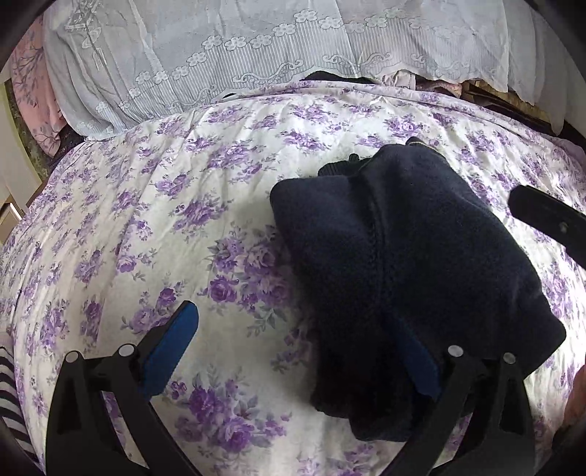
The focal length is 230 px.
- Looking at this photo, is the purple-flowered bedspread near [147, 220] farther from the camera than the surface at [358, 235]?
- Yes.
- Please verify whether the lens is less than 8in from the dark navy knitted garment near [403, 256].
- Yes.
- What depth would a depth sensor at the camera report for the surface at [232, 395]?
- 3.7in.
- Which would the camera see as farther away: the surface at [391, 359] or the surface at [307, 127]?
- The surface at [307, 127].
